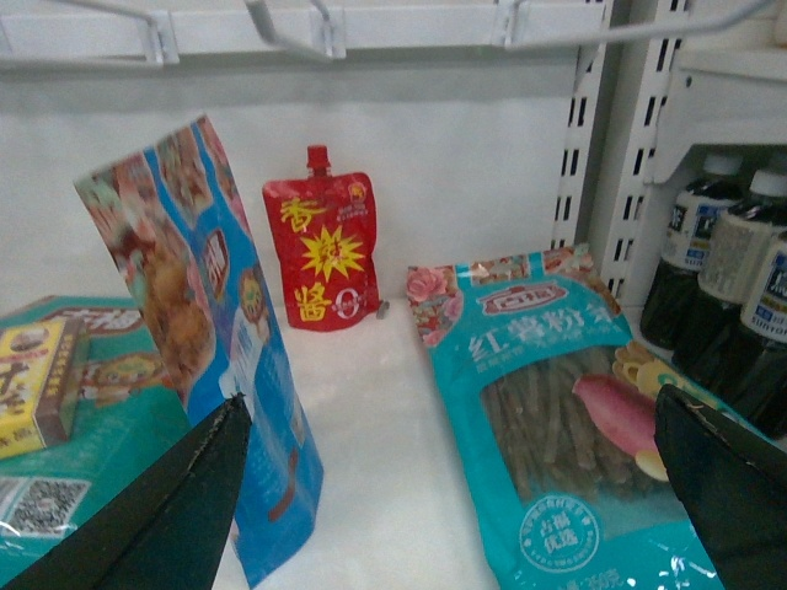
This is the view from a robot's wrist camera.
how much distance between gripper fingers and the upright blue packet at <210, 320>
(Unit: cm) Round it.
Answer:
14
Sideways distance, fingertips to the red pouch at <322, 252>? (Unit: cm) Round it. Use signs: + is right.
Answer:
-8
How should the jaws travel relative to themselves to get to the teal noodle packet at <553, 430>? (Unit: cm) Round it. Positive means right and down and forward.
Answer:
(9, 16, 16)
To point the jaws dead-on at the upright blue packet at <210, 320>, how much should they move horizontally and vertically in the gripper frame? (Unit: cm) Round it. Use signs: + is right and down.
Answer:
(-9, 4)
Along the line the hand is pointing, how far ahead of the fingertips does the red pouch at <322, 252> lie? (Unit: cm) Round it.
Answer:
35
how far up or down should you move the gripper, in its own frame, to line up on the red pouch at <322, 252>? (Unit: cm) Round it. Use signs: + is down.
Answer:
12
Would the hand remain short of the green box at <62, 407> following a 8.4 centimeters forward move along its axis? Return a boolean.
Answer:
true
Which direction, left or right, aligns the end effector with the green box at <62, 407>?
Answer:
left
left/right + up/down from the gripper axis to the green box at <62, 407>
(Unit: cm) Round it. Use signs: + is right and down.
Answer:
(-22, 14)
